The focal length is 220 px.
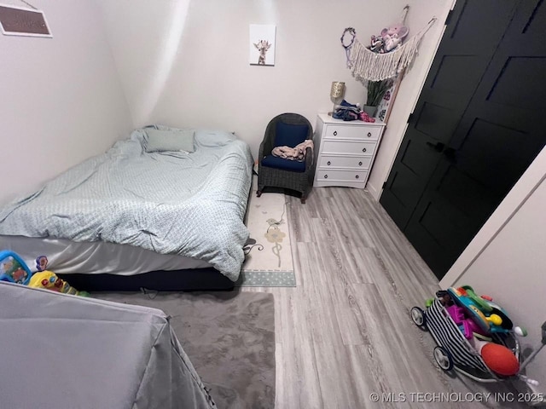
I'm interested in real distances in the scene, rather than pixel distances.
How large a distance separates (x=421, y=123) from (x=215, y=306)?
2308 millimetres

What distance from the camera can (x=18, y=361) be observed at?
1.48ft

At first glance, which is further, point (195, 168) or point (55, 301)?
point (195, 168)

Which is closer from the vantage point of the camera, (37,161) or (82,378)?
(82,378)

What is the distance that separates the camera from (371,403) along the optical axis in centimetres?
110

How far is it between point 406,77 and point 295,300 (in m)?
2.39

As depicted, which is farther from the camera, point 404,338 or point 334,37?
point 334,37

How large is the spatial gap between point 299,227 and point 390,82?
1906 mm

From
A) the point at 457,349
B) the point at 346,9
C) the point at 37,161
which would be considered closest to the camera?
the point at 457,349

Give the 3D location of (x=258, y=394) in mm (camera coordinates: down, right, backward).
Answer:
(944, -70, -1101)

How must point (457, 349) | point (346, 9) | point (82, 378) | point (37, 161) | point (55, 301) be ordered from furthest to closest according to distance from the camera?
1. point (346, 9)
2. point (37, 161)
3. point (457, 349)
4. point (55, 301)
5. point (82, 378)

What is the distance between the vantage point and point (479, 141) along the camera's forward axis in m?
1.47

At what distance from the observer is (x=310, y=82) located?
2.61 meters

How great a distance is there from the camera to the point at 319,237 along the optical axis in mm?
2090

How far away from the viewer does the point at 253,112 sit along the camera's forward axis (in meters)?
2.80

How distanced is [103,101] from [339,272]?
2832 millimetres

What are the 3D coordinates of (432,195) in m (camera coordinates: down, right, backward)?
(-0.07, 1.33, -1.84)

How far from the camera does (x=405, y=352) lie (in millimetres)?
1305

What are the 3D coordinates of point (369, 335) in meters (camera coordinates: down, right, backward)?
(0.81, 0.60, -1.37)

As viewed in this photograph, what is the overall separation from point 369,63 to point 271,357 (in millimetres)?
2810

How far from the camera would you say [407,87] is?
2219 mm

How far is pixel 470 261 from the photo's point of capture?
4.80 feet

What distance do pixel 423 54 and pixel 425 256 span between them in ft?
5.96
